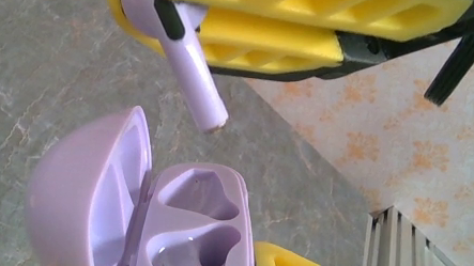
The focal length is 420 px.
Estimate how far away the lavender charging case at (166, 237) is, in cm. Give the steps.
Actual span ≈ 3.7 cm
Endpoints: (30, 237), (251, 237)
Apparent span = 251 − 30 = 221 px
Distance from the camera = focal length × actual span ÷ apparent span = 420 × 3.7 ÷ 221 = 7.0 cm
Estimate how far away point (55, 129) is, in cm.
36.2
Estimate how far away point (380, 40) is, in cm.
11.8
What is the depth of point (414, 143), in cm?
61.4
